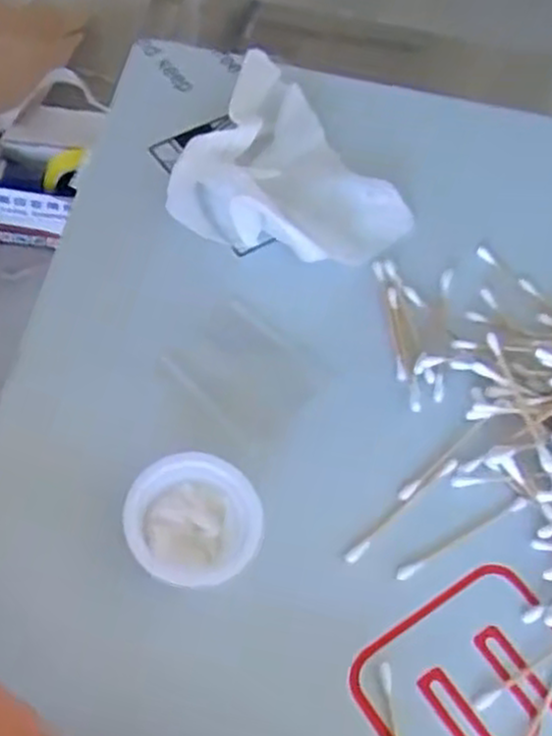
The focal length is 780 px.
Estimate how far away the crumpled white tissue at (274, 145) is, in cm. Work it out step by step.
Edge pixels: (242, 60), (411, 230)
Physical size ≈ 13.2 cm
Apparent size = √((411 − 242)² + (230 − 60)²) = 240 px
Distance = focal length × physical size / apparent size = 780 × 13.2 / 240 = 42.9 cm
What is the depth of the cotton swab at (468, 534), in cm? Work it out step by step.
Edge pixels: (395, 577), (524, 499)
Physical size ≈ 6.6 cm
Apparent size = √((524 − 395)² + (577 − 499)²) = 151 px
Distance = focal length × physical size / apparent size = 780 × 6.6 / 151 = 34.1 cm
